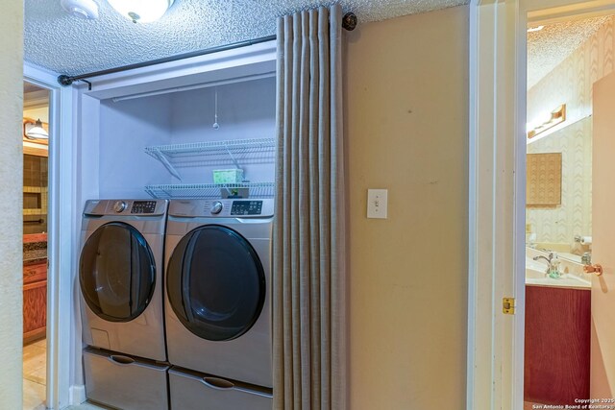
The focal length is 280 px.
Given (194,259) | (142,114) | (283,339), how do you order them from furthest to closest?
(142,114) → (194,259) → (283,339)

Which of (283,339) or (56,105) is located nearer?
(283,339)

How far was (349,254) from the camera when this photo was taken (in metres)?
1.30

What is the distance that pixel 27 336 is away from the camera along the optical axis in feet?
8.96

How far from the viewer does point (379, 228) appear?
126cm

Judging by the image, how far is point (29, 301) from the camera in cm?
275

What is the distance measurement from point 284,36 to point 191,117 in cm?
142

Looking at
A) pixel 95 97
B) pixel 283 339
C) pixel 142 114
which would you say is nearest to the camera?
pixel 283 339

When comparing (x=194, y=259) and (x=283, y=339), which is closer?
(x=283, y=339)

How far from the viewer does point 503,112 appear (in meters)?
1.06

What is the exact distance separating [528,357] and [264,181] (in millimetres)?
2108

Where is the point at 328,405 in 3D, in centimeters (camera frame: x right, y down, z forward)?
(9, 85, 119)

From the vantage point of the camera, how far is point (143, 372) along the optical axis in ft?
5.41

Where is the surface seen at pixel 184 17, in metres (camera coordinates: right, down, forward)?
(-0.54, -0.83, 1.25)

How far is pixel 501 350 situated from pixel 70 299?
2.37 m

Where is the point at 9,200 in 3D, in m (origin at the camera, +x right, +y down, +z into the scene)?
(-0.40, -0.01, 0.37)

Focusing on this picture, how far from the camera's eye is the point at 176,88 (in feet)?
5.63

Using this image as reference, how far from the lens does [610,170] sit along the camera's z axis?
1440mm

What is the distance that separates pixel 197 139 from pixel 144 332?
4.82 ft

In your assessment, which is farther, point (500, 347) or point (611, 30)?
point (611, 30)

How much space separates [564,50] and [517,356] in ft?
6.93

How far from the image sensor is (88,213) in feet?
5.88

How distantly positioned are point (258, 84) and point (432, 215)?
5.29 feet
